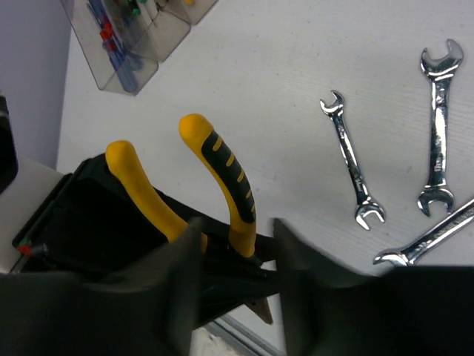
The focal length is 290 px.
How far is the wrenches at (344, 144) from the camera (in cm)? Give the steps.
Actual span ≈ 12.1 cm
Edge pixels: (330, 105), (369, 213)
Apparent span = √((369 − 330)² + (213 − 105)²) = 115 px
Depth = focal length × actual span ÷ apparent span = 290 × 12.1 ÷ 115 = 30.5 cm
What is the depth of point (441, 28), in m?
0.259
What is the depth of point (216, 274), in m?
0.151
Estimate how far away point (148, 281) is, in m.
0.072
